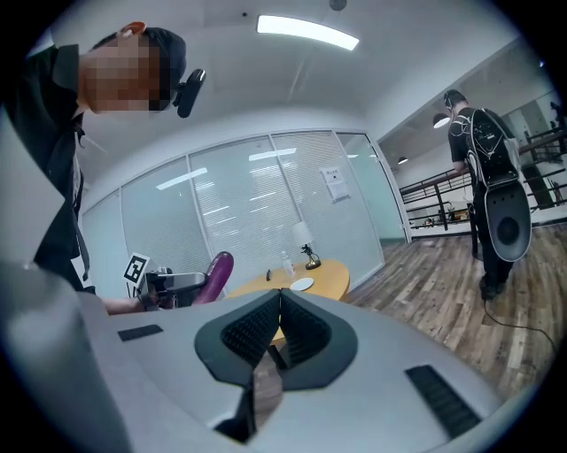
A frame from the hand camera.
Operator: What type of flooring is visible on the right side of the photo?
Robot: The floor has a wood-plank appearance in brown and grey tones.
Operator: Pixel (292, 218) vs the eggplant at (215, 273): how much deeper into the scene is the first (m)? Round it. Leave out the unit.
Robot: 1.3
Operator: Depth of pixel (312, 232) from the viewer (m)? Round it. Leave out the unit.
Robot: 1.6
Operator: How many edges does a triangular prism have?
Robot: Nine edges
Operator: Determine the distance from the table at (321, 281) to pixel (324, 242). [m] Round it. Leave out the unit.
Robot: 0.9
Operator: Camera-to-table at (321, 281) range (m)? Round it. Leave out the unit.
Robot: 0.7
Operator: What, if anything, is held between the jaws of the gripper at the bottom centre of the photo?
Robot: Nothing visible
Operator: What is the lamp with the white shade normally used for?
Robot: Providing light
